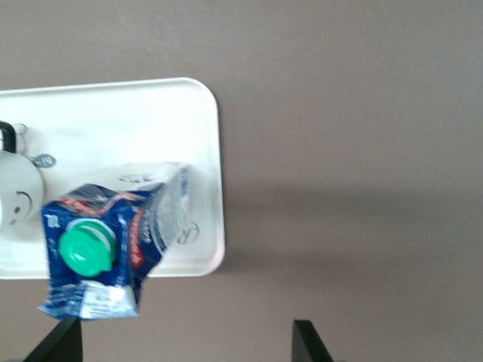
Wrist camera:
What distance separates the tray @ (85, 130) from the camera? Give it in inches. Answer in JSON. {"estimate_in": 16}
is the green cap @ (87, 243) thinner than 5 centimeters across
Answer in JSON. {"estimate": true}
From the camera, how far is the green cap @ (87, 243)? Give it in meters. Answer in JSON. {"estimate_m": 0.21}
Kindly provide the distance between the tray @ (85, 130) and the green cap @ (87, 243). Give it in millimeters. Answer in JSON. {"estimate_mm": 225}
